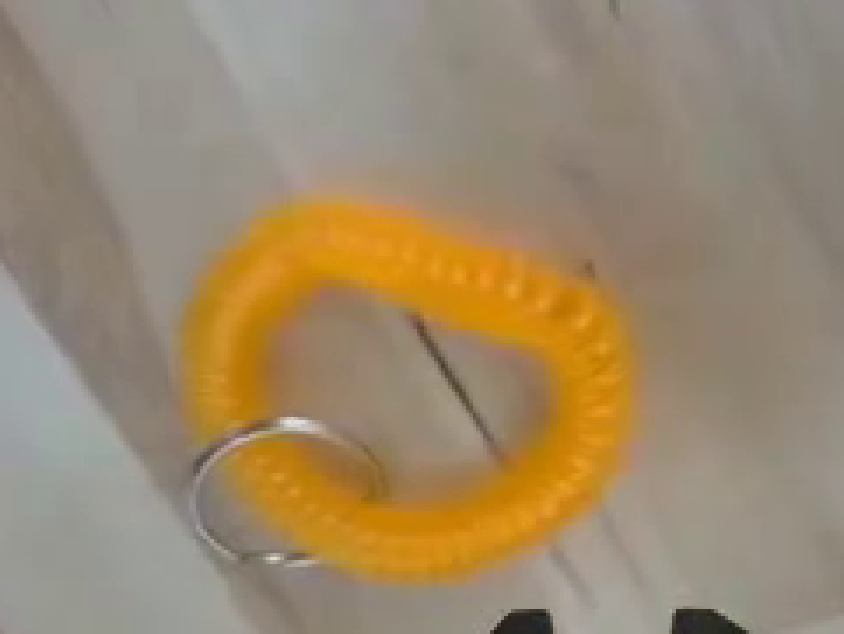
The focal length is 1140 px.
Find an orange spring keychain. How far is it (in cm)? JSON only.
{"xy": [323, 243], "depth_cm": 13.6}
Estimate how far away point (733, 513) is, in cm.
14.1
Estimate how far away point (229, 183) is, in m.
0.14
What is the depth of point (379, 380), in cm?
14.5
